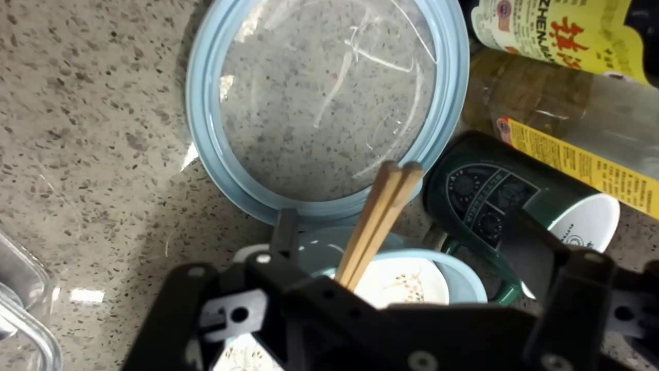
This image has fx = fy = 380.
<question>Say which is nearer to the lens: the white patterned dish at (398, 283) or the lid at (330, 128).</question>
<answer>The lid.</answer>
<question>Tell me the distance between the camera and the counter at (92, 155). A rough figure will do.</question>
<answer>Approx. 21 centimetres.</answer>
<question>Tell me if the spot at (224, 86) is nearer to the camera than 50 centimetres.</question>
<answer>Yes.</answer>
